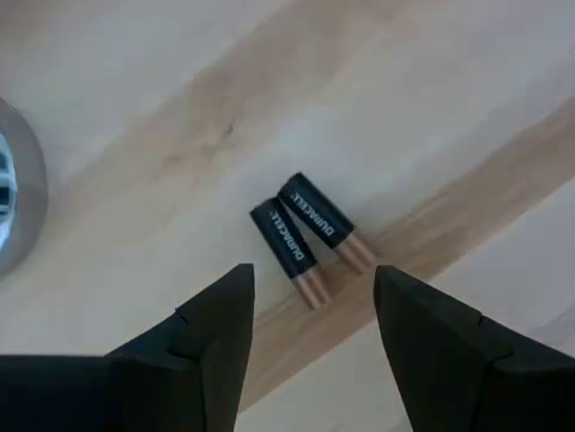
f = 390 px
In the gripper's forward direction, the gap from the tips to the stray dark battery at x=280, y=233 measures 4.9 centimetres.
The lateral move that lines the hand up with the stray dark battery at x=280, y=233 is 1.0 centimetres to the left.
